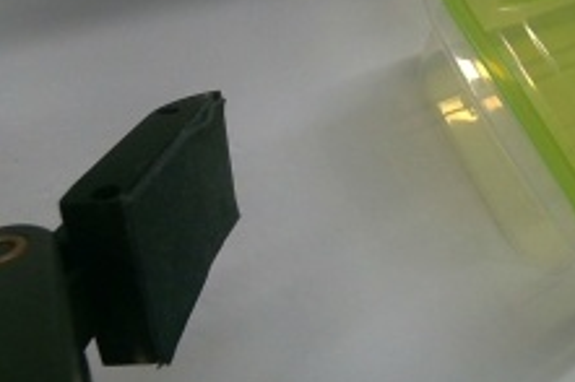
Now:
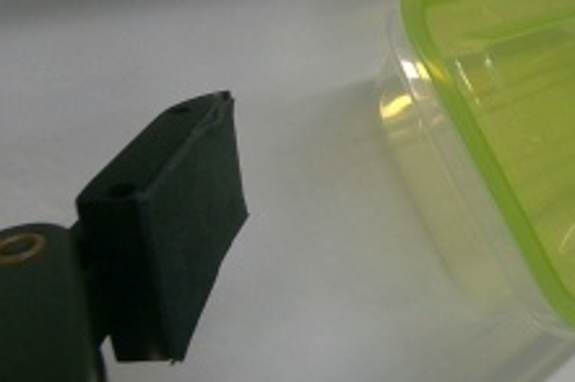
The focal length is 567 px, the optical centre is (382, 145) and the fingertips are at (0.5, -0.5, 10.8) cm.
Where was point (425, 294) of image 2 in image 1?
[480, 256]
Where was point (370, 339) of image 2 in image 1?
[425, 300]
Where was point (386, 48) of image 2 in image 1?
[427, 23]
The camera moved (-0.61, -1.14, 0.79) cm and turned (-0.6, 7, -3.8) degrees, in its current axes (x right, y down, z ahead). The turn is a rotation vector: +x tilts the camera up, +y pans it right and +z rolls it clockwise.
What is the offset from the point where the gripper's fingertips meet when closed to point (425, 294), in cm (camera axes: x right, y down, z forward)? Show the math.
Match in image 1: (480, 256)
Lens distortion: small
With the camera's turn undone = (480, 256) rotated by (0.6, -7, 3.8) degrees = (402, 252)
Shift in y = 252 − 294 = -42 px
Pixels from centre = 252 − 145 = 107 px
Depth = (focal length × move down − pixels from centre × move ahead) ÷ shift = (567 × (-1.14) − 107 × 0.79) ÷ (-42) = (-646.38 − 84.53) ÷ (-42) = -730.91 ÷ (-42) = 17.4 cm
Right of the camera = (x − centre x) × depth ÷ focal length = (425 − 382) × 17.4 ÷ 567 = 1.3 cm
Down from the camera = (y − centre y) × depth ÷ focal length = (294 − 145) × 17.4 ÷ 567 = 4.6 cm
Offset = (right, down, depth) − fingertips = (1.3, 4.6, 17.4) − (0.5, -0.5, 10.8) = (0.8, 5.1, 6.6) cm
Would closing now pinch that exact spot? no
